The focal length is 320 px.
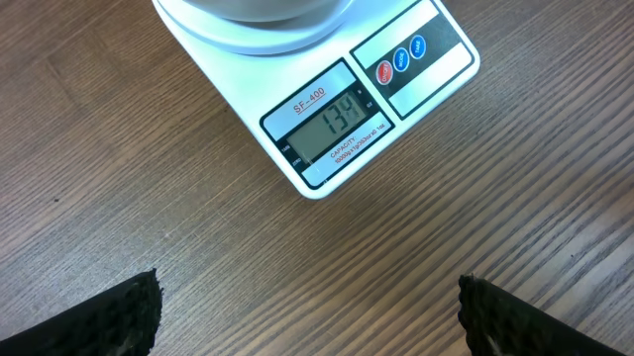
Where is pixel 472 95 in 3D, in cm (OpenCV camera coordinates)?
(10.9, -6.0, 22.7)

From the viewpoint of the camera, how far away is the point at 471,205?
218 mm

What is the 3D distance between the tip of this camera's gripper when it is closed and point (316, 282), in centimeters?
11.7

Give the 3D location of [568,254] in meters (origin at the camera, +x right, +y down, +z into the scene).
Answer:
(0.171, 0.052, 0.218)

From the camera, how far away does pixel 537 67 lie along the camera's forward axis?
9.16 inches

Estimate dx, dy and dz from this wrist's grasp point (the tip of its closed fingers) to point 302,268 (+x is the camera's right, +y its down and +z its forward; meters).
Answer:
(-0.010, 0.024, 0.113)

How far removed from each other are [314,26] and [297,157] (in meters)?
0.079

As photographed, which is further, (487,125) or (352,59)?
(487,125)

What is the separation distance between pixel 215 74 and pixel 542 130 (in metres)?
0.227

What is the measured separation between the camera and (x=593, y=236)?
22.0 cm

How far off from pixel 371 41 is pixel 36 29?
228 millimetres

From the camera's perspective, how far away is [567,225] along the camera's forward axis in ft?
0.722

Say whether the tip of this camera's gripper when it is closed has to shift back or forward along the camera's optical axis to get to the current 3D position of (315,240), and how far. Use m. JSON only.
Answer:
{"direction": "forward", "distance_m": 0.115}

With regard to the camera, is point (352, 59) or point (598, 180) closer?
point (352, 59)

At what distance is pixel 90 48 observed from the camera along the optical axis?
21.8 centimetres

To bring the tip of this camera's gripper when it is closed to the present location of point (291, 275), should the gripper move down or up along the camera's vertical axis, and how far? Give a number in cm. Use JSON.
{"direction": "down", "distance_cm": 2.8}

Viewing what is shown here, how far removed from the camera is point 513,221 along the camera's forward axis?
0.219 meters

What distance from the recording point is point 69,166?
208 millimetres

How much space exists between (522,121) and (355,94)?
125 mm

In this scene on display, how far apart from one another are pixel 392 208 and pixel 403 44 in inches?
4.22

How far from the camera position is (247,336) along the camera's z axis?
0.661ft

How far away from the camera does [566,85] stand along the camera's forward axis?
9.14 inches

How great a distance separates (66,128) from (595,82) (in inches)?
14.70

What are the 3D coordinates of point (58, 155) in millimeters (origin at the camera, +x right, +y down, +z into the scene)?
(-171, -15, 209)
